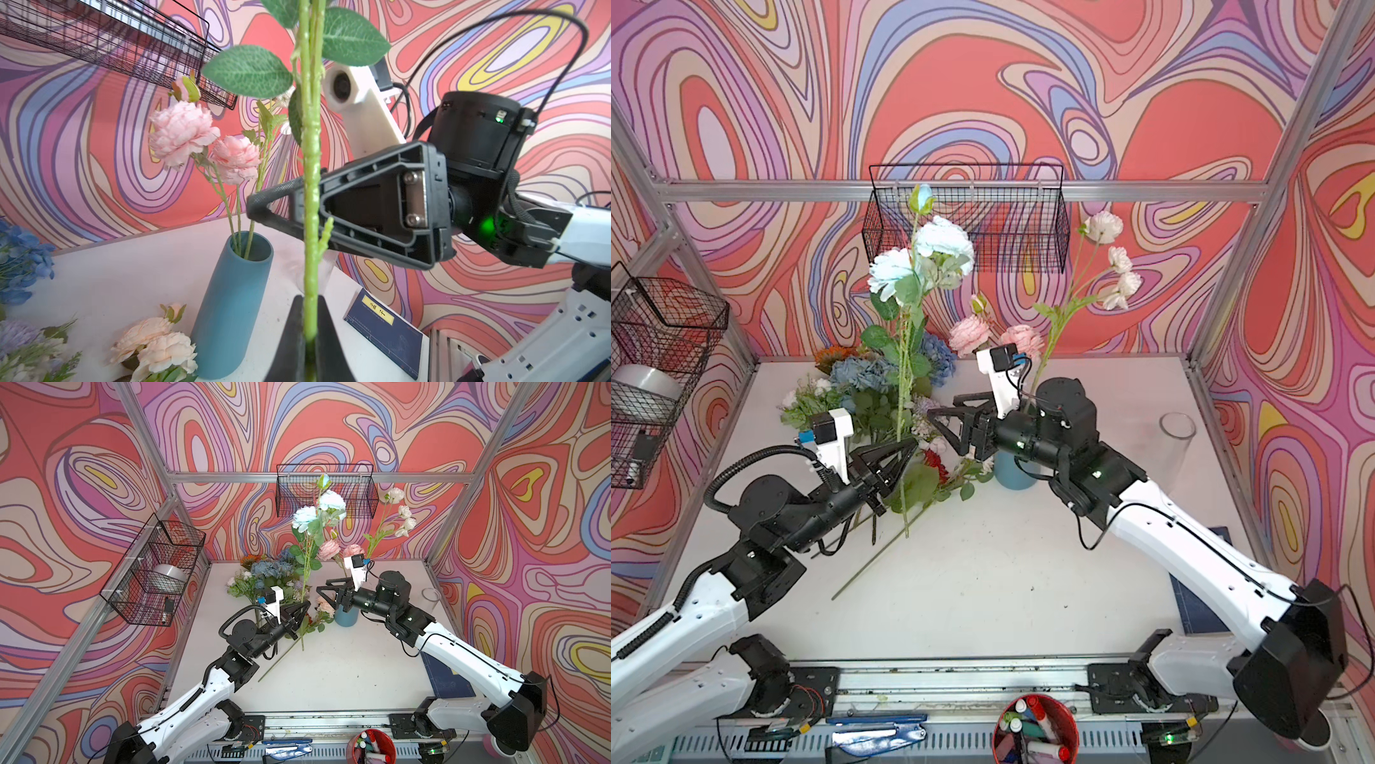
**Distance from camera to the dark blue book at (383, 333): does it exceed 30 centimetres?**
yes

**Estimate how far from the lens the blue vase at (231, 304) is. A rough figure will do. Don't use digits.**
thirty centimetres

**Which has more distance from the camera: point (427, 216) or point (134, 140)?**
point (134, 140)

**Find which of point (180, 330) and point (501, 215) lies farther from the camera.**
point (180, 330)

**How far off is point (439, 215) from whoever took this picture? A rough figure will do. Don't use digits.**
thirteen centimetres

